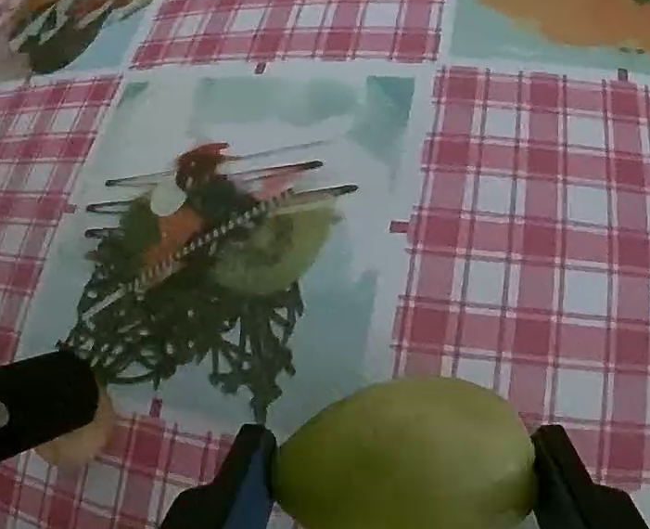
1. Please report the distance between the lens and the spot at pixel (139, 489). A rough figure will do.
14 cm from the camera.
2. Please report the distance between the lens and the smooth green mango-shaped fruit at pixel (405, 483). A rough figure will do.
9 cm from the camera.
3. Please report the distance between the lens and the spot at pixel (413, 200). A rough figure will do.
15 cm from the camera.
4. Please report the distance between the lens and the spot at pixel (579, 334). A rough figure will do.
13 cm from the camera.
5. Please report the distance between the lens and the spot at pixel (410, 70). A rough figure will do.
17 cm from the camera.
6. Please report the distance between the lens and the spot at pixel (242, 328). A rough figure will do.
15 cm from the camera.
